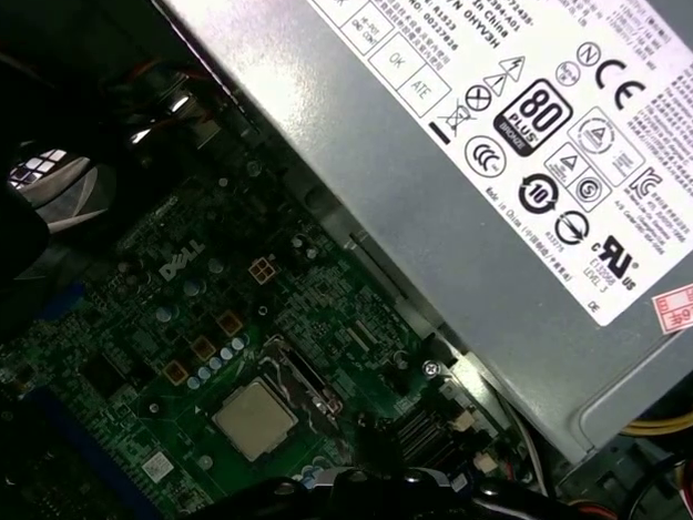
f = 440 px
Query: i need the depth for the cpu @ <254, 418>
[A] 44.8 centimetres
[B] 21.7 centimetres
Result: B
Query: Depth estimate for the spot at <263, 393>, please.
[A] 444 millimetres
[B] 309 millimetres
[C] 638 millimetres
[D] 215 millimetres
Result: D
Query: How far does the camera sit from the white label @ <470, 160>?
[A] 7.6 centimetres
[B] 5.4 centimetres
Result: A
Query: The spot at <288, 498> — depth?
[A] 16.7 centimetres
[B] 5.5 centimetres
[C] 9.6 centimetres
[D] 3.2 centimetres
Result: C
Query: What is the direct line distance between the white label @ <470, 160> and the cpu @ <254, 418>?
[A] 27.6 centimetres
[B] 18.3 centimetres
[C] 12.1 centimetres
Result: B
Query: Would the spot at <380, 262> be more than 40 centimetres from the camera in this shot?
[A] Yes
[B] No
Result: B
